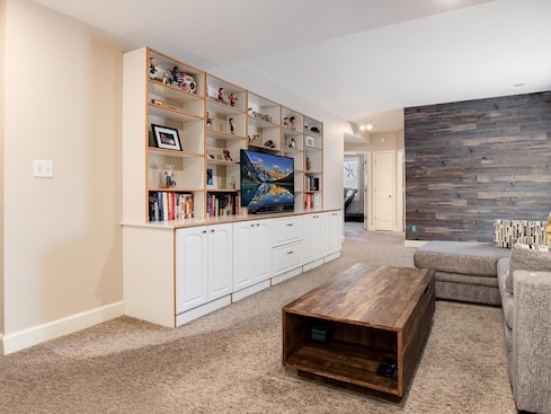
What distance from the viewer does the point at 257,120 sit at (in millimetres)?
4097

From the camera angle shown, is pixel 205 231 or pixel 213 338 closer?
pixel 213 338

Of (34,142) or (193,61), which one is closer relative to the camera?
(34,142)

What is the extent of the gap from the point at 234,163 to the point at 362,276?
1992 millimetres

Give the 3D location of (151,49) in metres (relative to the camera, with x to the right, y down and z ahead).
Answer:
(-1.01, -1.30, 2.87)

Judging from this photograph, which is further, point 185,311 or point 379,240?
point 379,240

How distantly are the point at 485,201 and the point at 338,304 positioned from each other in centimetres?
480

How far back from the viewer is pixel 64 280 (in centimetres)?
262

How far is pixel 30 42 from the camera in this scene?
239 cm

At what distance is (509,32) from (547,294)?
289 cm

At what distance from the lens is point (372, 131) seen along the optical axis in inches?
331

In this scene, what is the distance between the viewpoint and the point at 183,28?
2.67 meters

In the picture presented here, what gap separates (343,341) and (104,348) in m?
1.55

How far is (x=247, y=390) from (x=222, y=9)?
2393 mm

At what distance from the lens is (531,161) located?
5.15m

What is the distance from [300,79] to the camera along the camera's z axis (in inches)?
178

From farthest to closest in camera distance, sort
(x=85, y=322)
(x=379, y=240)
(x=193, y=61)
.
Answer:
(x=379, y=240) → (x=193, y=61) → (x=85, y=322)

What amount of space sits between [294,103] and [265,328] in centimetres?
359

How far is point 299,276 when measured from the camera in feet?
13.5

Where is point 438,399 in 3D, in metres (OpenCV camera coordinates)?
(0.79, 0.92, 1.61)

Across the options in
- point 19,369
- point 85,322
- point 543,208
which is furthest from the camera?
point 543,208

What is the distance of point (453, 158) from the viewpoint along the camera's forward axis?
5.70 metres

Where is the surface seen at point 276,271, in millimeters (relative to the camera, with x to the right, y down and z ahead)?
(23, 700, 3777)
